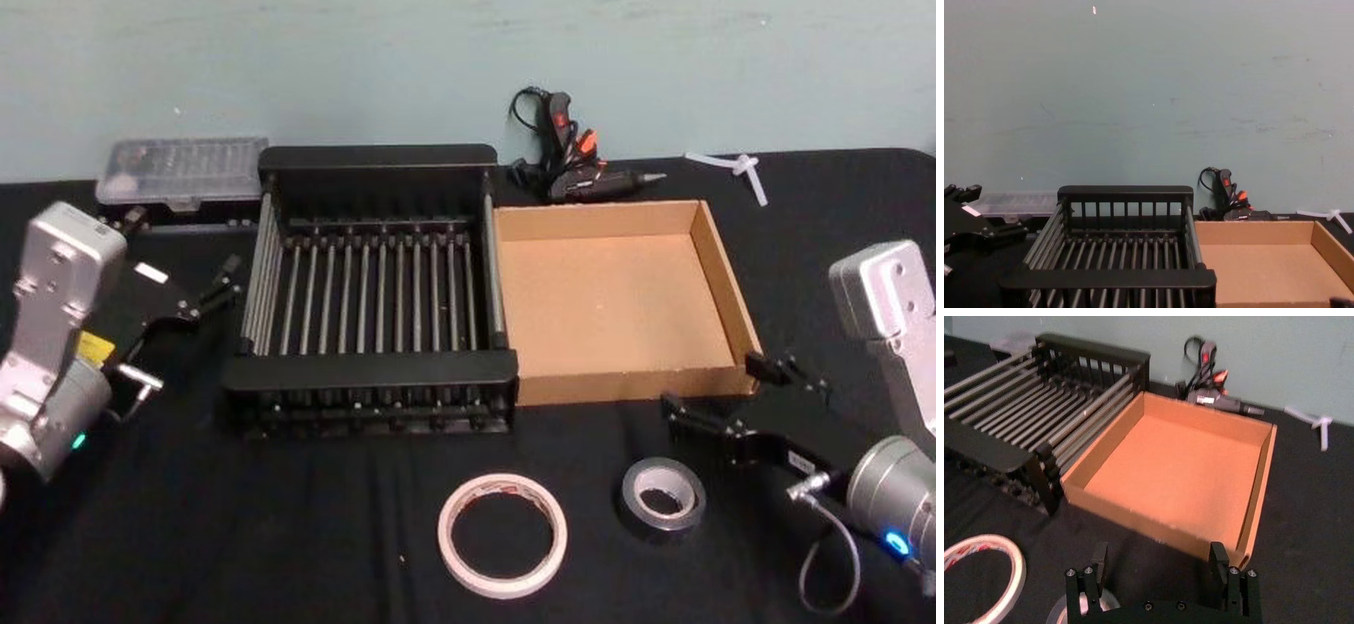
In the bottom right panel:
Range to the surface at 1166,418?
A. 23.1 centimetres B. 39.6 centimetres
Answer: B.
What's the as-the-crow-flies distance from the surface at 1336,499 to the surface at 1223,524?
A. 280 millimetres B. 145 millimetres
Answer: B.
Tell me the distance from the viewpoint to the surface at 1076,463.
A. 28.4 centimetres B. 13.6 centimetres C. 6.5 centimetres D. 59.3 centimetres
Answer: A.
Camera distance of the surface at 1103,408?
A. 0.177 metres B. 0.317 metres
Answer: B.
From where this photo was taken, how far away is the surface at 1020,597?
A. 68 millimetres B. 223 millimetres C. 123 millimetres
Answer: B.
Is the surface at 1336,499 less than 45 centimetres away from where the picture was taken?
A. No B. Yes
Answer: B.
